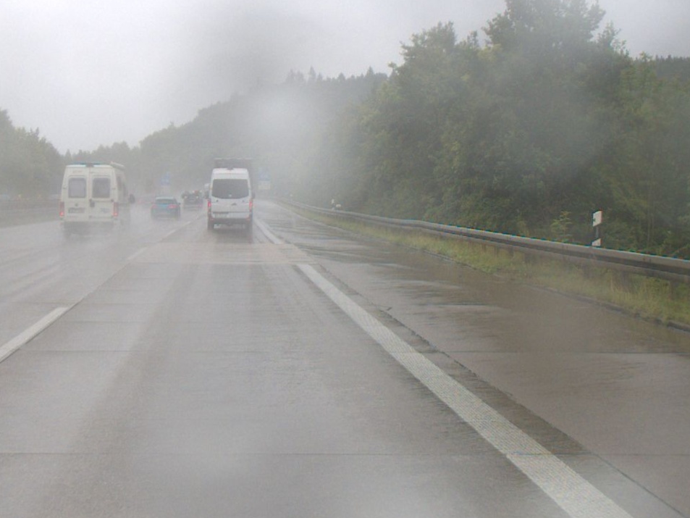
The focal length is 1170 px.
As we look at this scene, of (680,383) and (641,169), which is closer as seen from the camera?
(680,383)

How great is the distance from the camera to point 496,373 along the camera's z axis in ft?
32.9

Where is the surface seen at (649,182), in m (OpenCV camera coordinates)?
(12.56, -3.06, 49.42)

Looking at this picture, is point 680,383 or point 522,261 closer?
point 680,383

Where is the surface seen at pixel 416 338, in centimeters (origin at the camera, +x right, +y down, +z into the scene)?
(77, 81, 1284)

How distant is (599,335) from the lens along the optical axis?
19.7 meters

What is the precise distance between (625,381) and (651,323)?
569cm

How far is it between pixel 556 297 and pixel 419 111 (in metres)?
40.2

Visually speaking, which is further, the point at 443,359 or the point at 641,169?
the point at 641,169

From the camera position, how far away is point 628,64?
43740 mm

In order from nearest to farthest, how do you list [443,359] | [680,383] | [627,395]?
[627,395], [680,383], [443,359]

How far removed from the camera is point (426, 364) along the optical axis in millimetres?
10928

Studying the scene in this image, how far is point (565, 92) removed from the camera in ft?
135

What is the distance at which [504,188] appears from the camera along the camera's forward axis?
4525 cm

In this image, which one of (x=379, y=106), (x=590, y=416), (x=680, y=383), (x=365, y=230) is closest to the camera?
(x=590, y=416)

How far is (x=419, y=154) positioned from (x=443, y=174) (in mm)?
6432

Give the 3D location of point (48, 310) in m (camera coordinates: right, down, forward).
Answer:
(-3.79, 0.63, 14.81)

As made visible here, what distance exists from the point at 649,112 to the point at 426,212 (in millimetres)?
11647

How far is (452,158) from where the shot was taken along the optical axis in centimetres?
5040

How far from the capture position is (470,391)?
9149mm

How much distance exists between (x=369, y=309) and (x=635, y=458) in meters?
8.95

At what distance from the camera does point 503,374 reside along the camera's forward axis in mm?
10216

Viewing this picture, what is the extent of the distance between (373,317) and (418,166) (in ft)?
160
